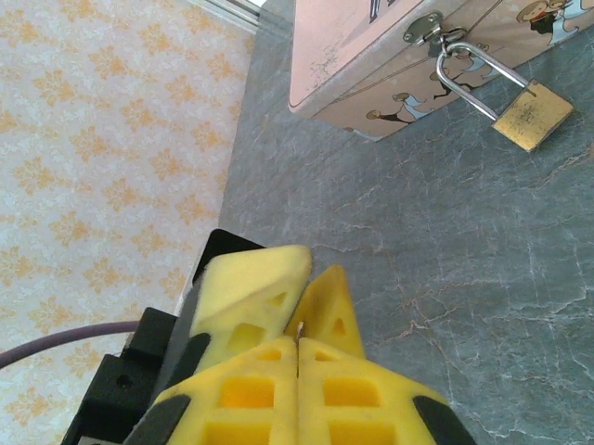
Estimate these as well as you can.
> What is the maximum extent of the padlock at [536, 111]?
Around 73 millimeters.
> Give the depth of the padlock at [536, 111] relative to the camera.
Around 189 millimeters.
